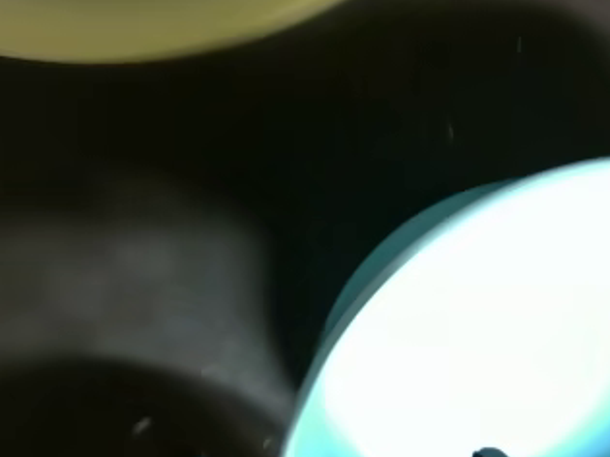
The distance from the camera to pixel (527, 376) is 6 inches.
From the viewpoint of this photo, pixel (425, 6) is 5 inches away.
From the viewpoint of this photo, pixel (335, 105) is 5 inches away.
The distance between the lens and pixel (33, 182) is 5 inches.
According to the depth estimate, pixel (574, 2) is 5 inches from the camera.
